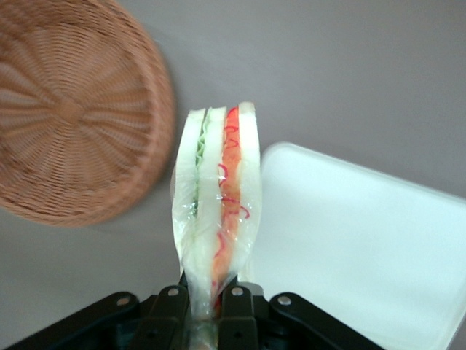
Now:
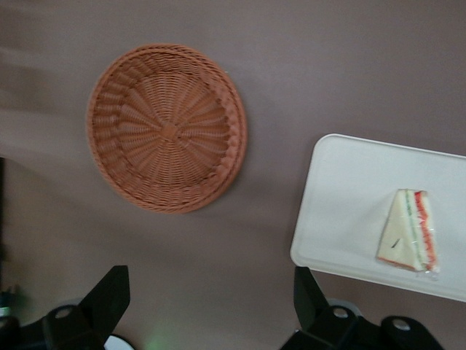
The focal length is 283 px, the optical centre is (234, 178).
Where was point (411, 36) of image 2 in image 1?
[395, 34]
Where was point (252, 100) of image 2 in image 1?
[188, 85]
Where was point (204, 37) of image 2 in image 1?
out of view
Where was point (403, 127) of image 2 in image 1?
[371, 146]
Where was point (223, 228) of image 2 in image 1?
[136, 249]
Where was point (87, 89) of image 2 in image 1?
out of view
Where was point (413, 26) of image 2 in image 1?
[399, 22]
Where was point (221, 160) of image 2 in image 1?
[137, 159]
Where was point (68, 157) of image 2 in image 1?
out of view
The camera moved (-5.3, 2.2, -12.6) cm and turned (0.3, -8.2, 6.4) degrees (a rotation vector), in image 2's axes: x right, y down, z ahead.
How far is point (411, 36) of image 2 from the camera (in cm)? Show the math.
In image 1: (395, 34)
Lens distortion: small
Corrected for the turn = (395, 34) rotated by (-0.3, 8.2, -6.4) degrees = (434, 1)
Shift in y = 1 - 36 = -35 px
Pixels from centre = 1 - 178 = -177 px
Depth = (focal length * move down - pixels from centre * move ahead) / shift = (283 * 2.2 - (-177) * (-12.6)) / (-35) = (622.6 - 2230.2) / (-35) = -1607.6 / (-35) = 45.9 cm
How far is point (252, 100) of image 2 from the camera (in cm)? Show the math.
In image 1: (188, 85)
Lens distortion: small
Corrected for the turn = (188, 85) rotated by (-0.3, 8.2, -6.4) degrees = (219, 91)
Shift in x = 219 - 252 = -33 px
Pixels from centre = 219 - 234 = -15 px
Depth = (focal length * move right - pixels from centre * move ahead) / shift = (283 * (-5.3) - (-15) * (-12.6)) / (-33) = (-1499.9 - 189) / (-33) = -1688.9 / (-33) = 51.2 cm
